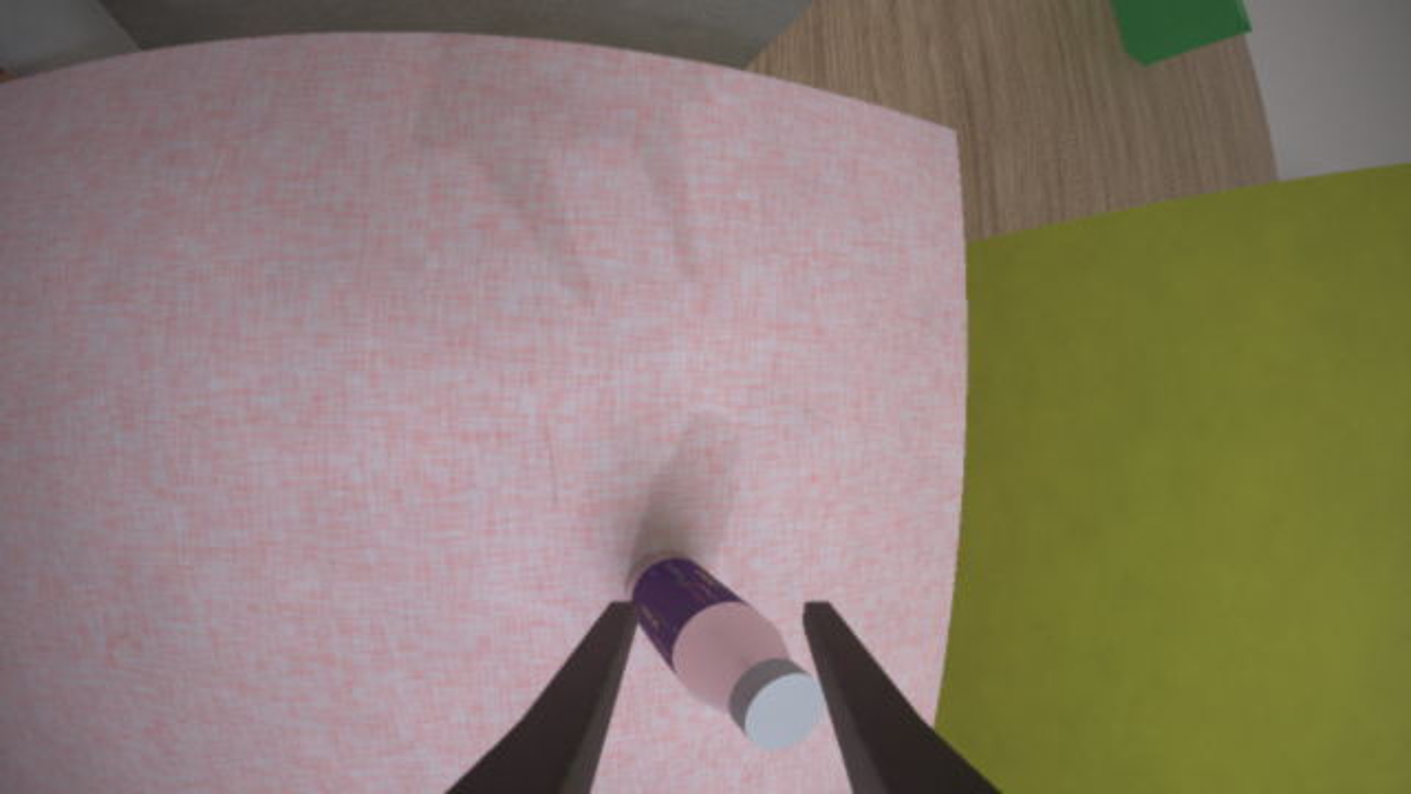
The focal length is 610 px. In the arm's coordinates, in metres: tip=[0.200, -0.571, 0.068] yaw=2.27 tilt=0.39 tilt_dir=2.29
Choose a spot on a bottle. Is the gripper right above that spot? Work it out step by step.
Bottle: pixel (724, 649)
Going straight down, the gripper lands at: (592, 493)
Offset right in the image ≈ 0.025 m
Offset up in the image ≈ -0.039 m
Image right, in the arm's axes = (cos(yaw), sin(yaw)) = (cos(2.27), sin(2.27)) = (-0.644, 0.765)
Image up, in the arm's axes = (-sin(yaw), cos(yaw)) = (-0.765, -0.644)
Move = offset right × image right + offset up × image up = 0.025 × (-0.644, 0.765) + (-0.039) × (-0.765, -0.644) = (0.014, 0.044) m
Goal = tip + move = (0.200, -0.571) + (0.014, 0.044) = (0.214, -0.527) m
Length of the move = √(0.014² + 0.044²) = 0.046 m
Lined up (within 0.02 m)? 0.046 ≥ 0.02, so no
